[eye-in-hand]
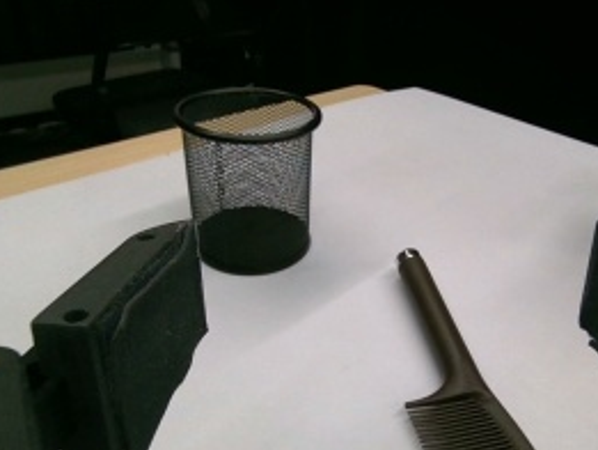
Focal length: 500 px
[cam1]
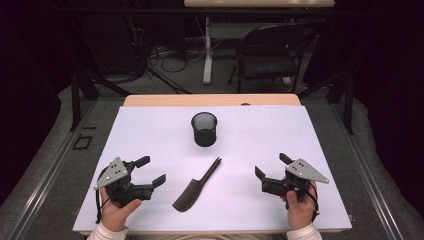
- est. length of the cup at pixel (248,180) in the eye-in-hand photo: 12.6 cm
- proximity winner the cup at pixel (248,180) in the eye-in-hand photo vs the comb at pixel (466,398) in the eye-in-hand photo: the comb
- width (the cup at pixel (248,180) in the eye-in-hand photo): 7.5 cm
